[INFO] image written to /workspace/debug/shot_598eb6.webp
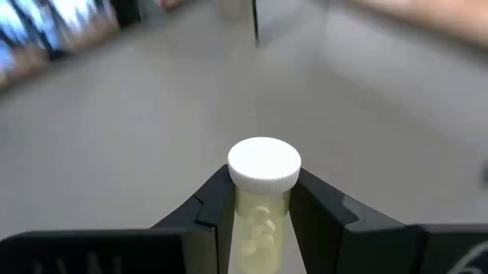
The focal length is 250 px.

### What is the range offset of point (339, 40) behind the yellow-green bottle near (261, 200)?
Point (339, 40) is 34.6 cm farther back.

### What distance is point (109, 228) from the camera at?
Somewhere near 30.5 cm.

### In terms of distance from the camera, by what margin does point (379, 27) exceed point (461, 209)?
18.2 cm farther.

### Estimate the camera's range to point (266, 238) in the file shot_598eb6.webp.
It's 9.9 cm away.

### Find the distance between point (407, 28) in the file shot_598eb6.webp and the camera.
Point (407, 28) in the file shot_598eb6.webp sits about 42.2 cm away.

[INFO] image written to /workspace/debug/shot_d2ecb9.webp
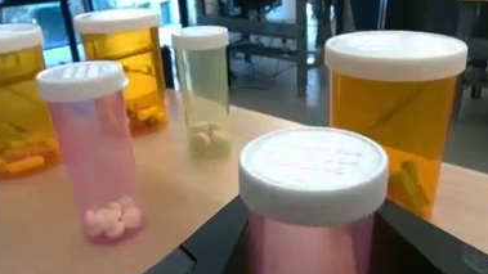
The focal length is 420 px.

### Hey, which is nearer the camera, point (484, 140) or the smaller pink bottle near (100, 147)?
The smaller pink bottle near (100, 147) is closest.

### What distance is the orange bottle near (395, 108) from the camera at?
Depth: 12.5 cm.

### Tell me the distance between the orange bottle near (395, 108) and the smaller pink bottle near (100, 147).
Looks like 9.6 cm.

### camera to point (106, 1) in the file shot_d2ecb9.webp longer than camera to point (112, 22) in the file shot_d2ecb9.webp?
Yes

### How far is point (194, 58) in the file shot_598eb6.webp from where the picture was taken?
Estimated at 46.8 cm.

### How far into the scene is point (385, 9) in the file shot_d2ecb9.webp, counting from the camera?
I'd say 376.4 cm.

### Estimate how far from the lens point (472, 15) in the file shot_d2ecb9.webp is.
Somewhere near 241.9 cm.

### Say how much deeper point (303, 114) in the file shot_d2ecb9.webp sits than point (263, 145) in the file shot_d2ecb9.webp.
I'd say 280.1 cm.

